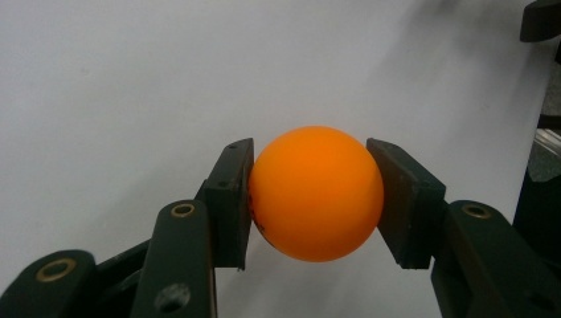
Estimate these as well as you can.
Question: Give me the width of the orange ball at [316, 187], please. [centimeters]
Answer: ~3.9 centimeters

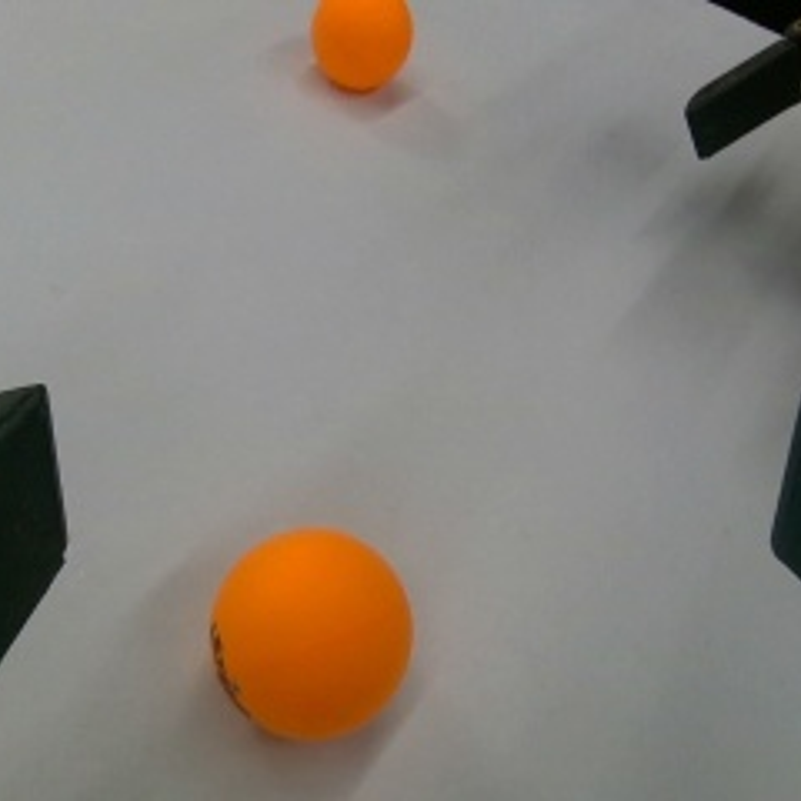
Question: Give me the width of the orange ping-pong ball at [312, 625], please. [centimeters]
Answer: ~3.8 centimeters

